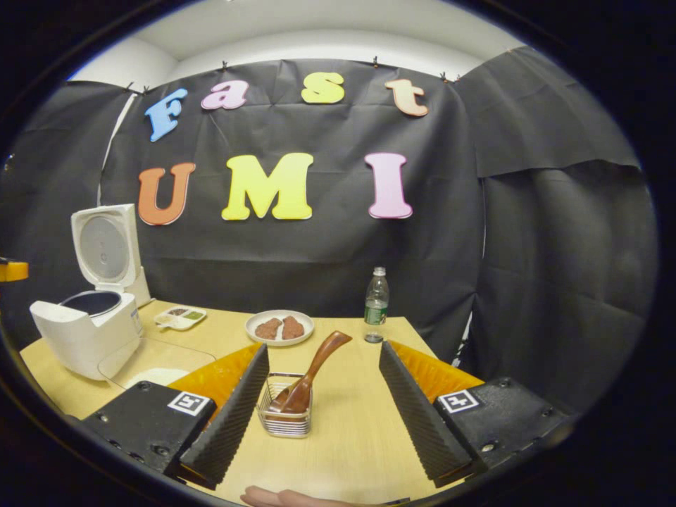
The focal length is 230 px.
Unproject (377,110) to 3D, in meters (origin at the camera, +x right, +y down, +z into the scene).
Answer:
(0.183, -0.700, 0.773)

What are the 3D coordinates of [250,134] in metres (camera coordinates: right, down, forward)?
(-0.350, -0.561, 0.756)

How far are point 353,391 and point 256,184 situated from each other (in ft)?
2.669

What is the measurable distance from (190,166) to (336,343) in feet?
3.058

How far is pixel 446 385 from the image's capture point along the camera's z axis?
8.4 cm

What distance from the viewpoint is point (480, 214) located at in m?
0.813

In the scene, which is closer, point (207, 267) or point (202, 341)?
point (202, 341)

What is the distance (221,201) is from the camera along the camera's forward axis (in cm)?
76.7

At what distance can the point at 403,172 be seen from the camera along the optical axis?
2.596 ft

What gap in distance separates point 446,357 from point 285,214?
1040mm

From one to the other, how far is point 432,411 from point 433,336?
3.174 ft

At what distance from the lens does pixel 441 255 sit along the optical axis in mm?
829

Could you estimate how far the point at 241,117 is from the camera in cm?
73.5

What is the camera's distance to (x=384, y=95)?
76.7cm

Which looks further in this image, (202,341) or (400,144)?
(400,144)

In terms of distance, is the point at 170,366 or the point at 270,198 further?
the point at 270,198

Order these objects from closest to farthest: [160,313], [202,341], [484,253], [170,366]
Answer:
[170,366]
[202,341]
[160,313]
[484,253]

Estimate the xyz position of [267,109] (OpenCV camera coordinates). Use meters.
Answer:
(-0.289, -0.712, 0.746)

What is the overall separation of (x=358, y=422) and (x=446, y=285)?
72.8cm

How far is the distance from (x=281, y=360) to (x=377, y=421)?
27.0 centimetres

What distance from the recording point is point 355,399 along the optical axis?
329mm

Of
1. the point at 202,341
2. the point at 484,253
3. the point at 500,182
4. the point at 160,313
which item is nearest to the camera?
the point at 202,341

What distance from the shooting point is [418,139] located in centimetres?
77.6
